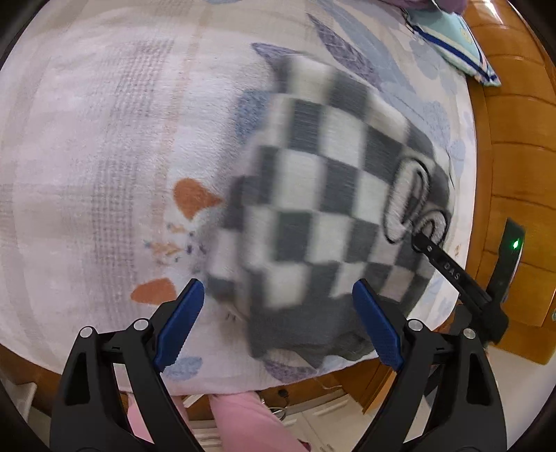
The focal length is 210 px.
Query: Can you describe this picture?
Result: Black gripper fingers reach over a grey and white patterned fabric item lying on a pale floral cover, with pink cloth at the bottom and brown surfaces around the edge.
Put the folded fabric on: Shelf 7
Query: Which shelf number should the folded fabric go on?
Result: Shelf 7
Query: Could you estimate how far the spot @ (104, 156) is from the camera?
Result: 0.183 m.
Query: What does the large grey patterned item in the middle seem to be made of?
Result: It seems to be made of soft fabric.
Query: Could you work out the distance between the point at (176, 159) and the spot @ (104, 156)?
Result: 0.099 m.
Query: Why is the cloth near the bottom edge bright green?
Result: It isn't green; it's pink.
